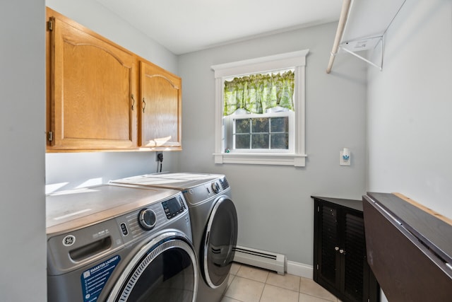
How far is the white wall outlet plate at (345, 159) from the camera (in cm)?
188.6
